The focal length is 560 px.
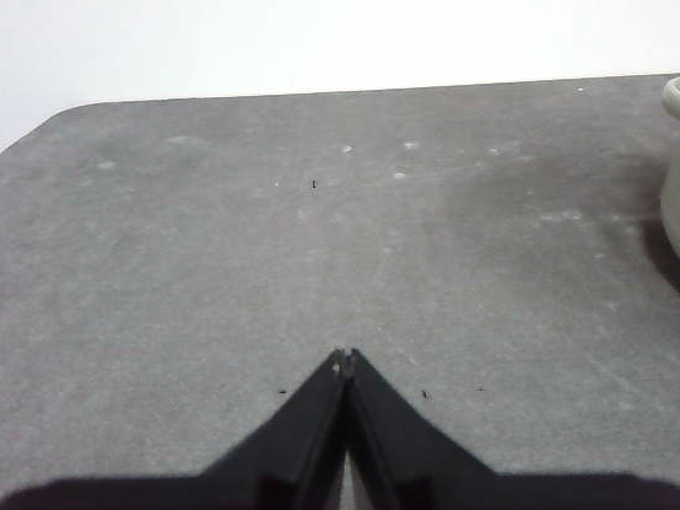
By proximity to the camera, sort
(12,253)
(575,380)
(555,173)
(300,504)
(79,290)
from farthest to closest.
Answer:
(555,173) > (12,253) > (79,290) > (575,380) > (300,504)

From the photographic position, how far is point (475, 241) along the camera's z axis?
1.289ft

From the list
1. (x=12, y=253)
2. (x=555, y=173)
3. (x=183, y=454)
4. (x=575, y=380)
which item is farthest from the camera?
(x=555, y=173)

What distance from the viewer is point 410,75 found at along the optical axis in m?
0.70

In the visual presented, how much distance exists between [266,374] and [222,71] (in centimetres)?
51.4

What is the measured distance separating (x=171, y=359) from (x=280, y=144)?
1.031 ft

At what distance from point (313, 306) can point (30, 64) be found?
58.4 centimetres

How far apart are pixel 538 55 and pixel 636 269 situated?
421 millimetres

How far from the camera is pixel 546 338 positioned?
0.31 meters

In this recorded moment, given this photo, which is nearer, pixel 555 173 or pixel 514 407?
pixel 514 407

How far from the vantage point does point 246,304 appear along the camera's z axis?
0.35m

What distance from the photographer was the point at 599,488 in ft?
0.18

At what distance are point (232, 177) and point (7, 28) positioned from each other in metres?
0.40

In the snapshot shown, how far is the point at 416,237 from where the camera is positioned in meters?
0.40

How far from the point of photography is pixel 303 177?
500 mm

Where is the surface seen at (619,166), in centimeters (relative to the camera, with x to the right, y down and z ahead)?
(24.0, -7.6, 48.0)

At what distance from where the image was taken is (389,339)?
1.026ft

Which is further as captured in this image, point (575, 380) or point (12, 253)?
point (12, 253)

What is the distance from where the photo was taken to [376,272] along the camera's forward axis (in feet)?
1.21

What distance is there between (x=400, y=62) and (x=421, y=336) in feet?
1.56

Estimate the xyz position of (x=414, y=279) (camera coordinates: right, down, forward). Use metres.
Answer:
(0.048, 0.016, 0.359)

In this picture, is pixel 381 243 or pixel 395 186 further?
pixel 395 186

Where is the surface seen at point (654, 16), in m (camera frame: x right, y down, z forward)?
(0.372, -0.282, 0.657)
